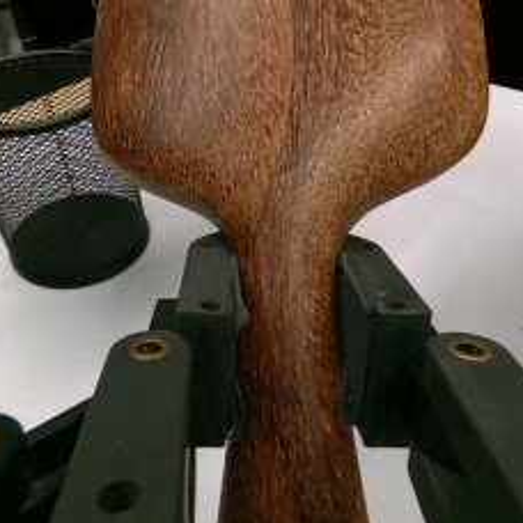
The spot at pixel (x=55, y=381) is 0.0 centimeters above the work surface.
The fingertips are 11.7 centimeters off the work surface.
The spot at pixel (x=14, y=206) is 5.3 centimeters above the work surface.
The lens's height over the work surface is 19.7 centimeters.
